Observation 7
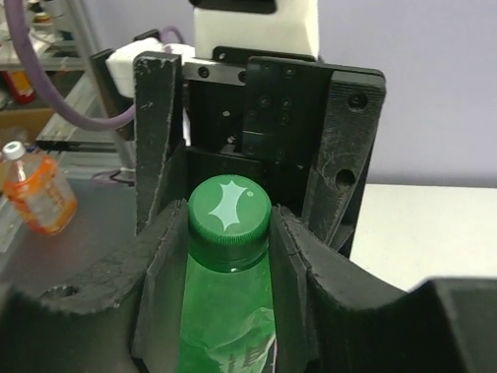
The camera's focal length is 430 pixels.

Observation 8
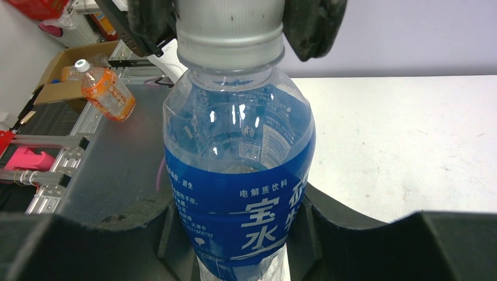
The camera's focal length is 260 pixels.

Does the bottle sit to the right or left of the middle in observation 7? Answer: Left.
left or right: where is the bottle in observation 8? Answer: Left.
